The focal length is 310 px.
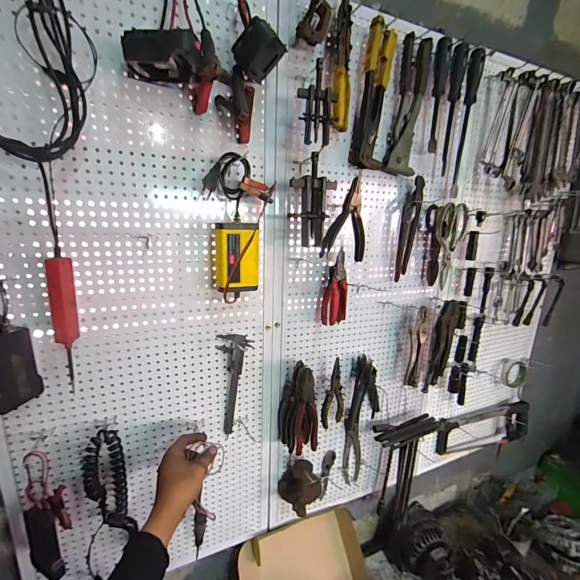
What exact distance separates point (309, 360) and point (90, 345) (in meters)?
0.451

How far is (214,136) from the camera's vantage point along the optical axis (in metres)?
0.551

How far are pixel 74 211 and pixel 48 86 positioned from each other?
0.570ft

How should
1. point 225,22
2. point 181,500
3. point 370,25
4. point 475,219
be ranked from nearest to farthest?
point 181,500 → point 225,22 → point 370,25 → point 475,219

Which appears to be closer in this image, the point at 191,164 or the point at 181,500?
the point at 181,500

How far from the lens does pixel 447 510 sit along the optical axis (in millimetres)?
1226

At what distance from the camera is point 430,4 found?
672 millimetres

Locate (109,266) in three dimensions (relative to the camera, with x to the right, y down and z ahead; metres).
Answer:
(-0.310, -0.040, 0.522)

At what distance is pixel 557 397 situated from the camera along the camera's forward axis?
1409 mm

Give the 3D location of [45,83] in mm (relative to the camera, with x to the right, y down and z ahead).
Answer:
(-350, -296, 437)

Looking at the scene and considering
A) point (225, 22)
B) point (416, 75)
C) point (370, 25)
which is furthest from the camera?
point (416, 75)

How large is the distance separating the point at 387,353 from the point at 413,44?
0.697 m

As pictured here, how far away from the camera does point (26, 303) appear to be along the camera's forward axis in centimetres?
48.6

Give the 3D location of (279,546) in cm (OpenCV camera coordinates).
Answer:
(-3.1, 70.4, 83.9)

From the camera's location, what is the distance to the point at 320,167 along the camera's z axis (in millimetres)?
646

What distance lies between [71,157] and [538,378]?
1.911 meters

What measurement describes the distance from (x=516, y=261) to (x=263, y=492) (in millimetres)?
946

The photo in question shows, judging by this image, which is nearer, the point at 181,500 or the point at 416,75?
the point at 181,500

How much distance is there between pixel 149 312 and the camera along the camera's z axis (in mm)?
565

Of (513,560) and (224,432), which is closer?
(224,432)

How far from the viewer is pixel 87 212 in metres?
0.493

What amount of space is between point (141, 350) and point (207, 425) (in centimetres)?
22.2

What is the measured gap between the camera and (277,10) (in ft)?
1.813
